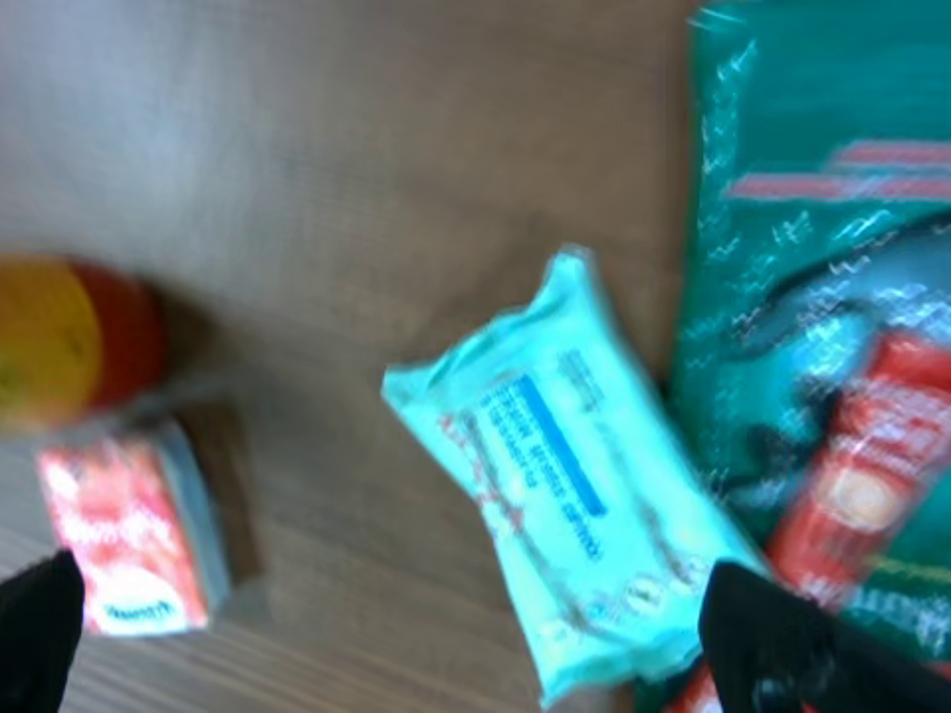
(1) Is the gripper lined up with the light-blue packet seen at (579, 494) to within 2 inches?
Solution: No
(2) Fingertips to the green bag seen at (837, 218), what's the distance?
Solution: 7.0 inches
(3) Still short of the light-blue packet seen at (579, 494) after the jaws advance 1.8 inches straight ahead?
Solution: Yes
